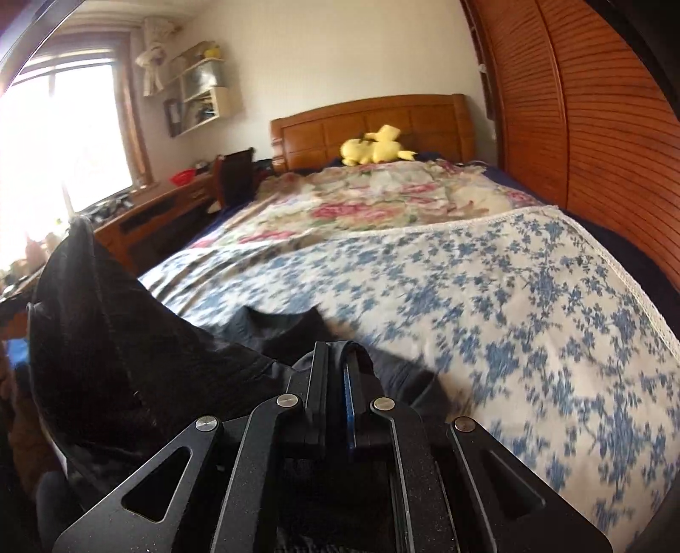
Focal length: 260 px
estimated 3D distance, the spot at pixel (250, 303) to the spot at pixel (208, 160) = 7 ft
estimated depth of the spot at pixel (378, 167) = 5 ft
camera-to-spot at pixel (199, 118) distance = 5 ft
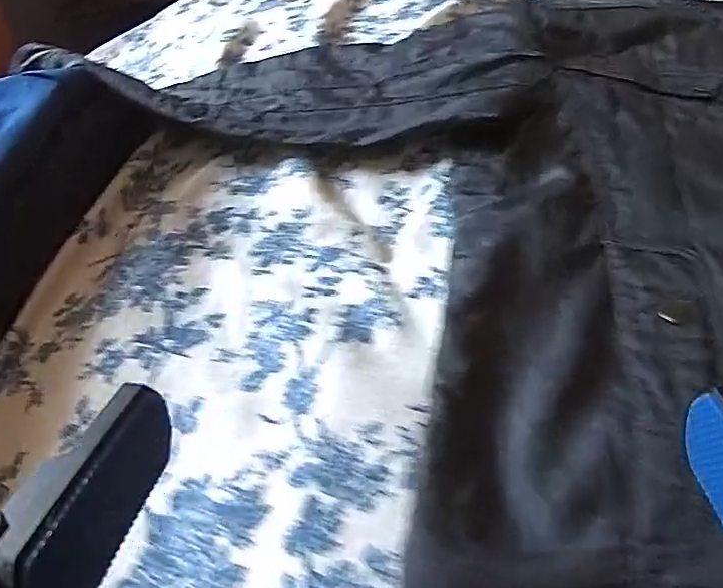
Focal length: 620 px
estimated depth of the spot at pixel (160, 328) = 1 ft
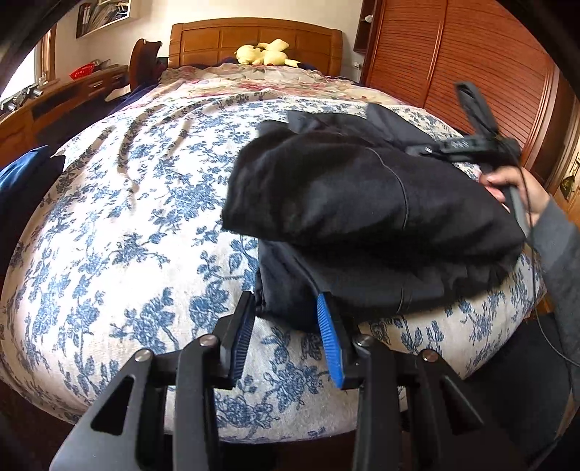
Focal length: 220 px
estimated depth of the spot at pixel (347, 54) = 5 ft
